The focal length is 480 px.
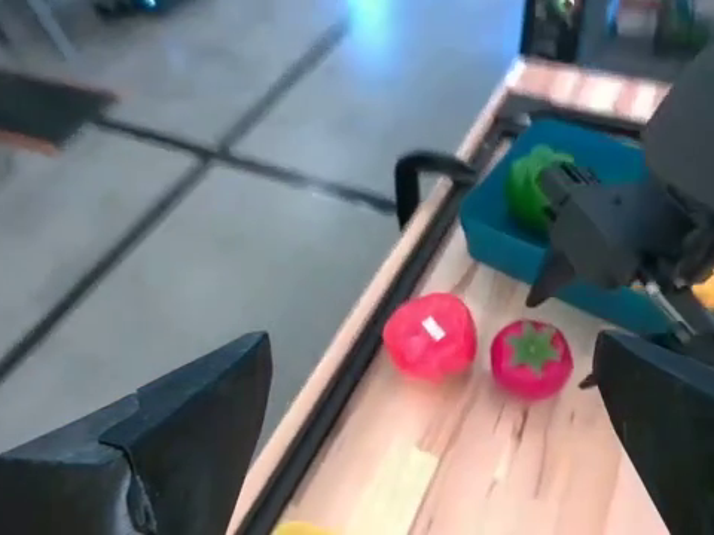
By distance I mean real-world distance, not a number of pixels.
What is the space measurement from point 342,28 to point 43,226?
1747 millimetres

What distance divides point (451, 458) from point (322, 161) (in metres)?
1.674

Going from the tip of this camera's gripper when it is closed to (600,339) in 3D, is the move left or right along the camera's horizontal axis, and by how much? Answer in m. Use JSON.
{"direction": "right", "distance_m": 0.036}

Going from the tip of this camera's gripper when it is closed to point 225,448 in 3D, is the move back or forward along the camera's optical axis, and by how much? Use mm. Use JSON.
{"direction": "back", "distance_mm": 23}

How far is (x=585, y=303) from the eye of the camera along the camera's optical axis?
0.444m

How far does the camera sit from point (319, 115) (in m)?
2.150

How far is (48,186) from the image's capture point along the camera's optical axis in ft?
6.892

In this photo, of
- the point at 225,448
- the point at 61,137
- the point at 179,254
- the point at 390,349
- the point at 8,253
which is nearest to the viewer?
the point at 225,448

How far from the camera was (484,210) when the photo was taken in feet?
1.674

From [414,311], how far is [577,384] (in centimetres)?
16.0

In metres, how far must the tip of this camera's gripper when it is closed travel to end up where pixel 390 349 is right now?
0.311

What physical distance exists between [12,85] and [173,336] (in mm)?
2068

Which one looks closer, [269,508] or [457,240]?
[269,508]

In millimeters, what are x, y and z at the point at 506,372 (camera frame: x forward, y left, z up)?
(383, -122, -85)

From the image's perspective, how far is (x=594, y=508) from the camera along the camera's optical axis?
351 millimetres

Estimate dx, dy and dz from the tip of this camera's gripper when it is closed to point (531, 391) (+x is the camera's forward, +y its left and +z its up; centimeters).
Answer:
(27.3, -12.5, -8.1)

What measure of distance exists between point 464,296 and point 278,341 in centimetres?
105.0

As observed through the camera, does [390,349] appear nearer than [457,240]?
Yes

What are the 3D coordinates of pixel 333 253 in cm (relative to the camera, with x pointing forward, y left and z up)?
(163.3, 7.5, 4.7)

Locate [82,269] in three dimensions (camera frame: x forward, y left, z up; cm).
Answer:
(177.3, 97.4, -0.8)

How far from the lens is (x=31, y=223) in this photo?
1968mm

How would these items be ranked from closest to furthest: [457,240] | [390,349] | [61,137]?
[390,349], [457,240], [61,137]

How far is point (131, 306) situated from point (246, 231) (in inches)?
17.77

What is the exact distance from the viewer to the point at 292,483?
0.389m

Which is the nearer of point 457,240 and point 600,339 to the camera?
point 600,339

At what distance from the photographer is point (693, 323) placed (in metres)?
0.247

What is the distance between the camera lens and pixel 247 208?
183.2 centimetres
